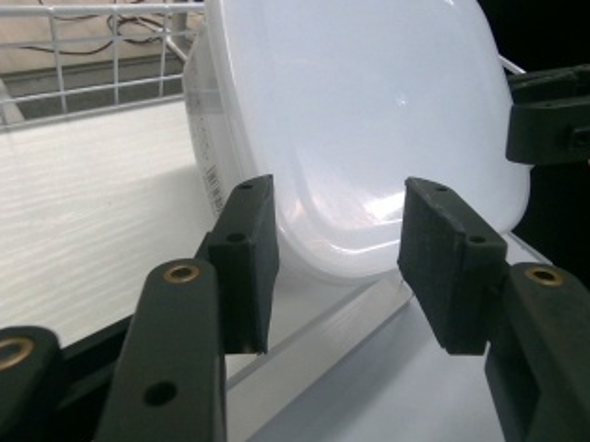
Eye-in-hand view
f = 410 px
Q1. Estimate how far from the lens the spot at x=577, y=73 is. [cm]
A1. around 18.8cm

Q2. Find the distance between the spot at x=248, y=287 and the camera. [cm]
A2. around 8.2cm

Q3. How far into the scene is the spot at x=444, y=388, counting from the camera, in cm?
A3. around 38.5cm

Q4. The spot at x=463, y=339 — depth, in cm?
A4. around 8.1cm

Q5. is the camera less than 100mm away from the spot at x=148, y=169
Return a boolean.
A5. false

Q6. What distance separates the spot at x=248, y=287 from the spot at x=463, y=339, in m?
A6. around 0.045m

